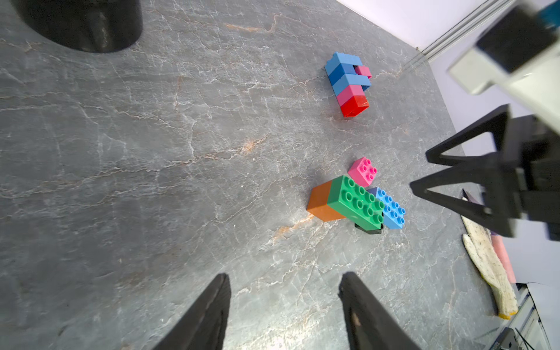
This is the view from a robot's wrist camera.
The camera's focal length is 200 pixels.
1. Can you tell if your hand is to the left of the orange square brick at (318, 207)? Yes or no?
Yes.
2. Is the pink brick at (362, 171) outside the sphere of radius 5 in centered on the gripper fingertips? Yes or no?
Yes.
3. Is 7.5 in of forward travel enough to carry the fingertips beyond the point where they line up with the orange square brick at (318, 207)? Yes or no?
Yes.
